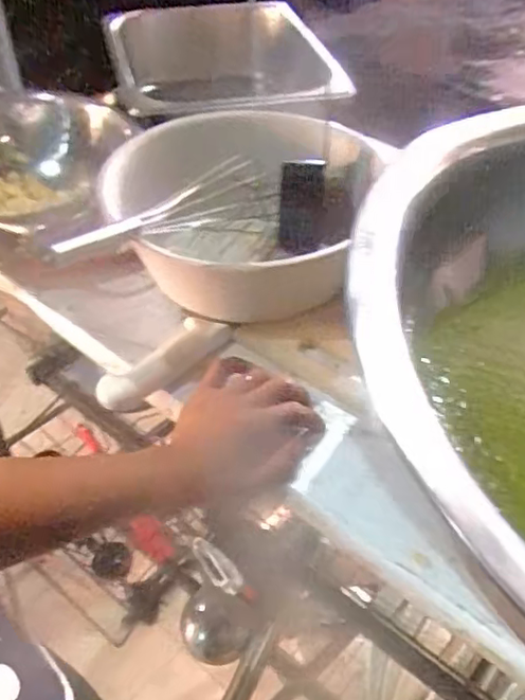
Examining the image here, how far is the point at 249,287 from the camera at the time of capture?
2.352 ft

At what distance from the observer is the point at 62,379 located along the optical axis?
0.82 meters

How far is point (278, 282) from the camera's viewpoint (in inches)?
27.84

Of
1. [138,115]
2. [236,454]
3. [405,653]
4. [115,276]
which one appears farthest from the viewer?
[138,115]

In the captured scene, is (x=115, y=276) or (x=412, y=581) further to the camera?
(x=115, y=276)

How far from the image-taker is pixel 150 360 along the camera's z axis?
0.62 metres

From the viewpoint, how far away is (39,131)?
815 millimetres

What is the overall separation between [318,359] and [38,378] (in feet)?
1.32

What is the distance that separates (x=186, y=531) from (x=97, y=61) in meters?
0.65

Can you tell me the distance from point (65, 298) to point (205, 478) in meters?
0.27

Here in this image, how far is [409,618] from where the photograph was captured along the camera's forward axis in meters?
0.58

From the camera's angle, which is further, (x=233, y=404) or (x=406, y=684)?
(x=406, y=684)

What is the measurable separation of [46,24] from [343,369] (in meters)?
0.64

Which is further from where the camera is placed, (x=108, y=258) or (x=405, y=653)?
(x=108, y=258)

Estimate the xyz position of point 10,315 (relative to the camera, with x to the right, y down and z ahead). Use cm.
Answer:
(-34.7, -4.7, 93.3)

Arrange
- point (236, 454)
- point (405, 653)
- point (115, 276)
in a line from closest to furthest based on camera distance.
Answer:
point (236, 454) < point (405, 653) < point (115, 276)

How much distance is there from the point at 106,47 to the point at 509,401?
68.8cm

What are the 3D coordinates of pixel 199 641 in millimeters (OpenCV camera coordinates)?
(-82, 382, 853)

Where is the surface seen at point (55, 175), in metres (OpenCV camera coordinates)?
(-0.249, -0.210, 0.826)

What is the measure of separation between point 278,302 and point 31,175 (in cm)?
35.5

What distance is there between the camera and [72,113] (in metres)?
0.83

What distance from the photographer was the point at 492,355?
70.0 cm

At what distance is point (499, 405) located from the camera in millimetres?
732
